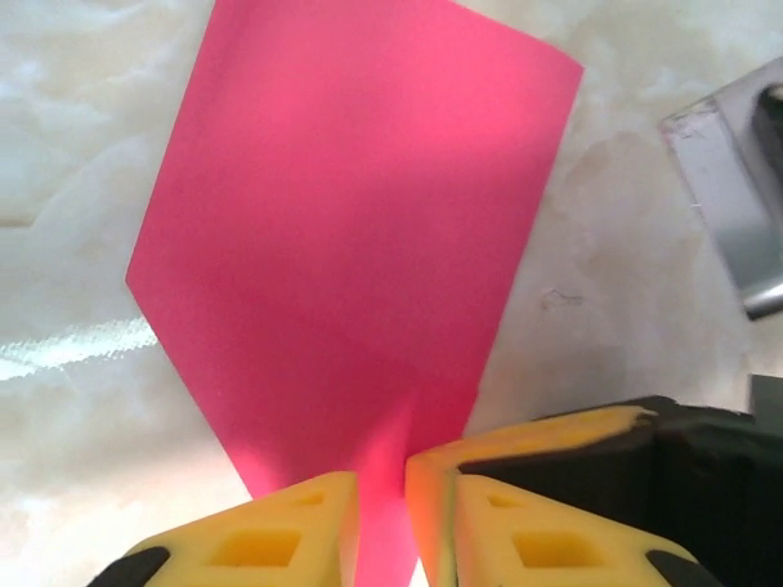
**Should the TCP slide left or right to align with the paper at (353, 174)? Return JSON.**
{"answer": "left"}

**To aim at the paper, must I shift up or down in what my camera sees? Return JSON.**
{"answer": "up"}

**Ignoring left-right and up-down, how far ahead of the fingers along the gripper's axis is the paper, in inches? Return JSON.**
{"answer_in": 3}

